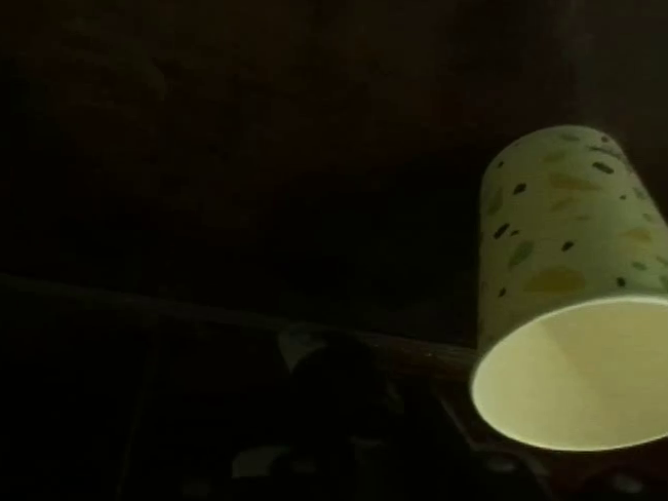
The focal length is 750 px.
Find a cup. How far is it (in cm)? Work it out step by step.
Position in the image: (614, 353)
Endpoints: (483, 180), (655, 438)
Apparent span = √((655 - 483)² + (438 - 180)²) = 310 px
Actual span ≈ 12.1 cm
Distance from the camera = focal length · actual span / apparent span = 750 · 12.1 / 310 = 29.3 cm
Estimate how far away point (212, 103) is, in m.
0.317
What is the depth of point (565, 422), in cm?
29.7
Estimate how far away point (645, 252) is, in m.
0.247
